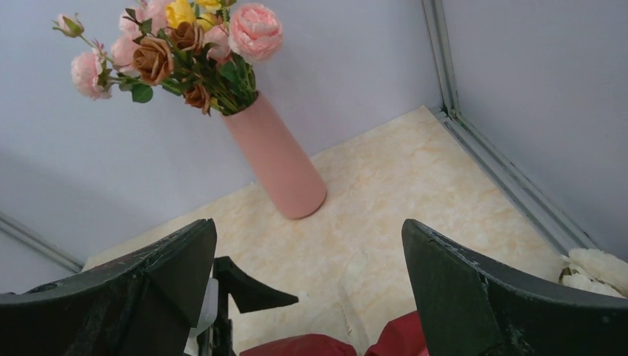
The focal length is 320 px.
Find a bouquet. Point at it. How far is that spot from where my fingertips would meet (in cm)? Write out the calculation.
Where the fingertips would meet: at (305, 224), depth ≈ 14.9 cm
Bouquet: at (188, 48), depth ≈ 42.3 cm
Forward = object depth - fingertip depth = 42.3 - 14.9 = 27.4 cm
Right of the fingertips ≈ -16.4 cm
Down from the fingertips ≈ -19.6 cm
Total distance = √(forward² + right² + down²) = √(27.4² + (-16.4)² + (-19.6)²) = 37.5 cm
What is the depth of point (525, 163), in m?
0.58
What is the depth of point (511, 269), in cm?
9.0
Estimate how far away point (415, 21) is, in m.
0.69
